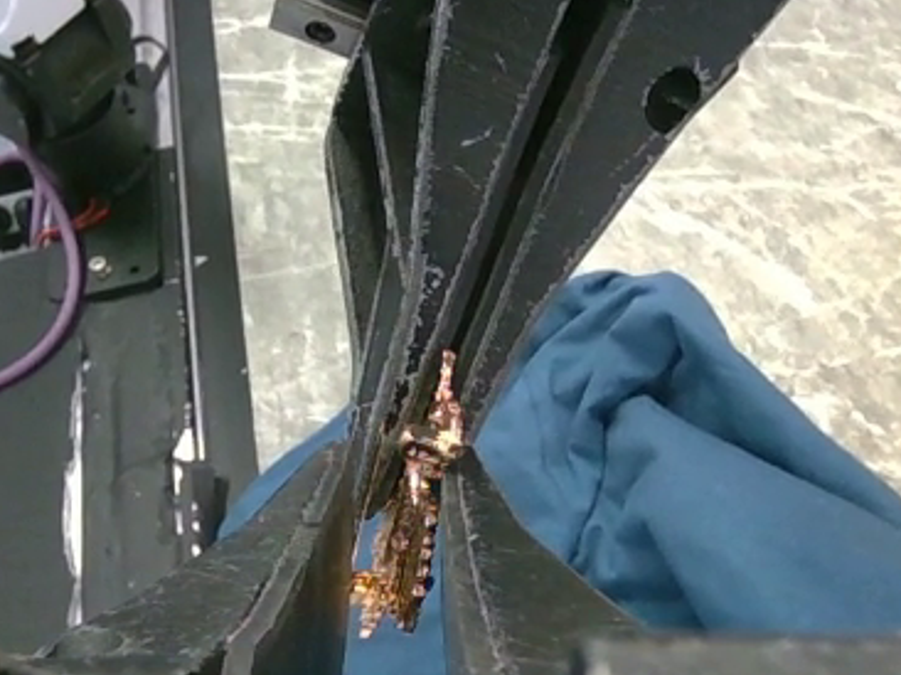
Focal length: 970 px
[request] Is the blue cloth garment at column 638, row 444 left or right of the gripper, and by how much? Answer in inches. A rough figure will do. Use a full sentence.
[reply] Measured sideways from the fingers, the position of the blue cloth garment at column 638, row 444 is 4 in to the right.
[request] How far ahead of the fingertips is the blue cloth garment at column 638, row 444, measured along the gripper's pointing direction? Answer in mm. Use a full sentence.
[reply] The blue cloth garment at column 638, row 444 lies ahead of the gripper tips, along the gripper axis, by 166 mm.
